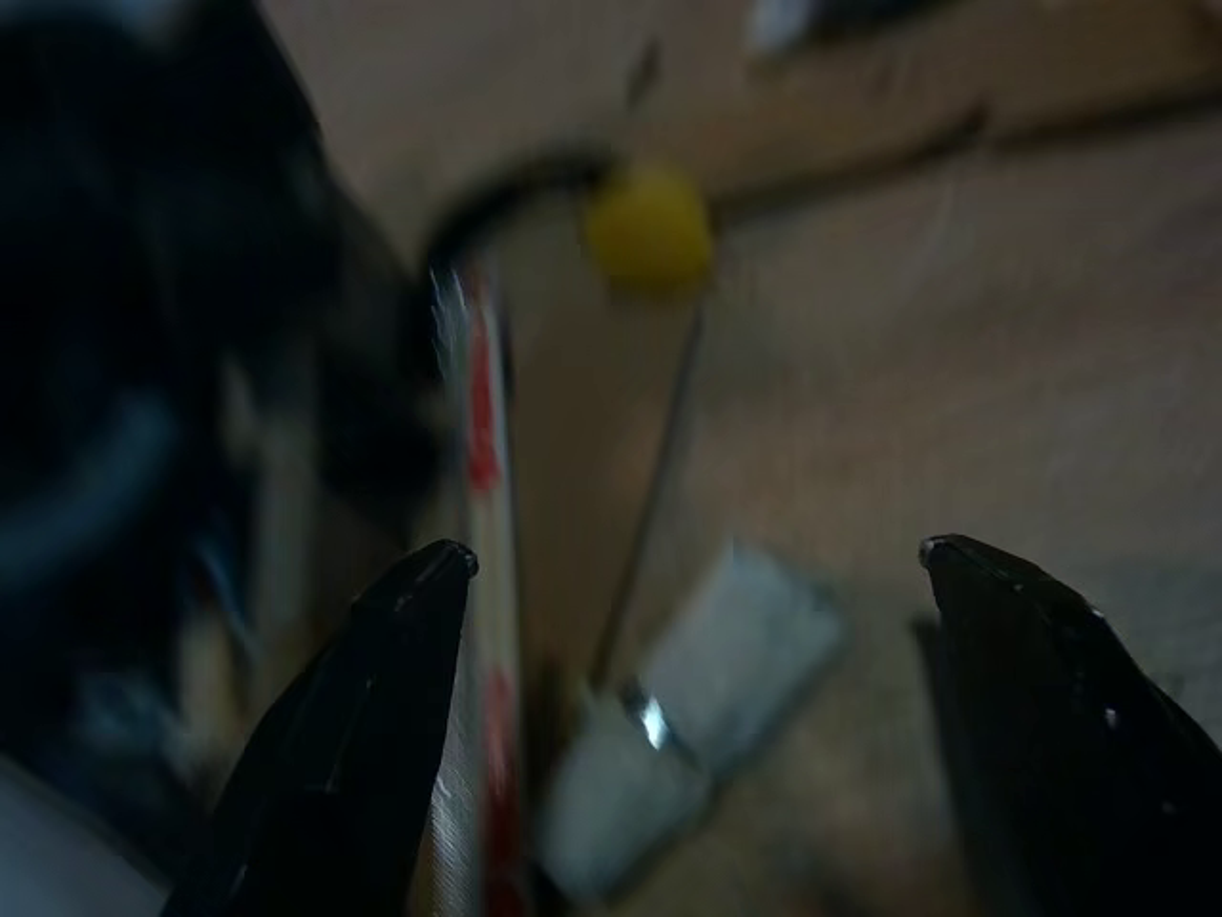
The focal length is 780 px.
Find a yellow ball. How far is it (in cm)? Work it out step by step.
Location: (646, 218)
Endpoints: (638, 169), (659, 296)
Size in the image = √((659 − 638)² + (296 − 169)²) = 129 px
True size ≈ 3.0 cm
Distance = focal length × true size / size in the image = 780 × 3.0 / 129 = 18.1 cm
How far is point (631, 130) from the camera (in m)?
0.226
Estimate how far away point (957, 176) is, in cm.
17.7
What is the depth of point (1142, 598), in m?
0.125
